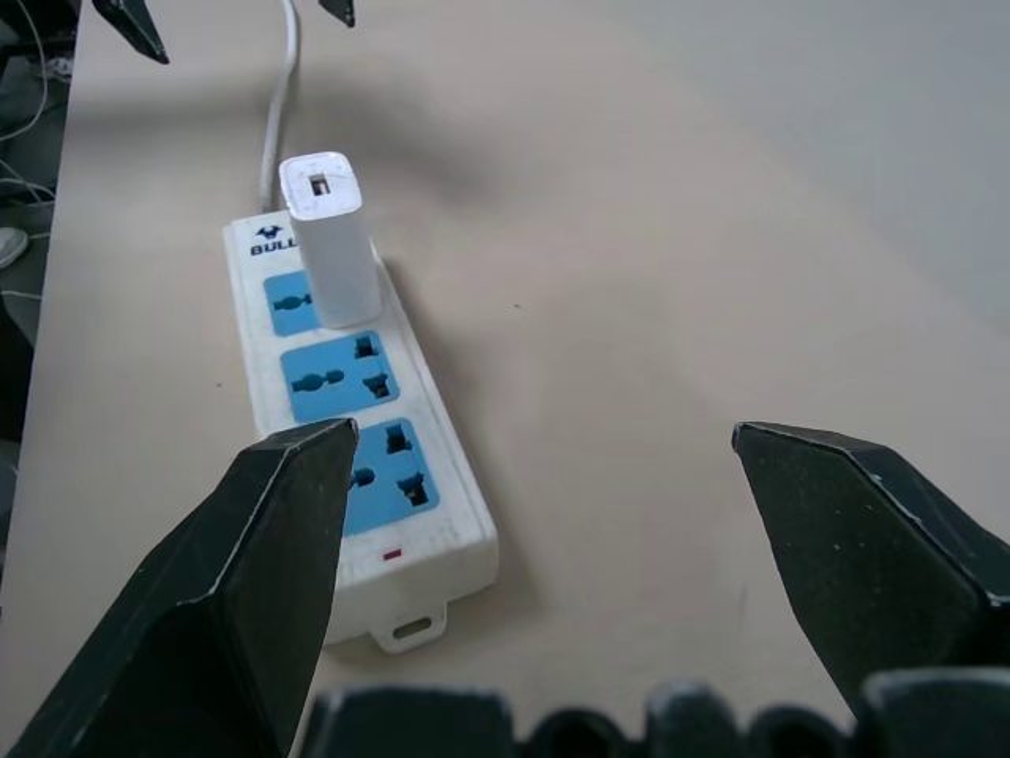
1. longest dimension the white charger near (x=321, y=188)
56 mm
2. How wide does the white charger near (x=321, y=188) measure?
20 mm
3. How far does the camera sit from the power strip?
162 mm
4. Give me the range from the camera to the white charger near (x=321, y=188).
196 mm
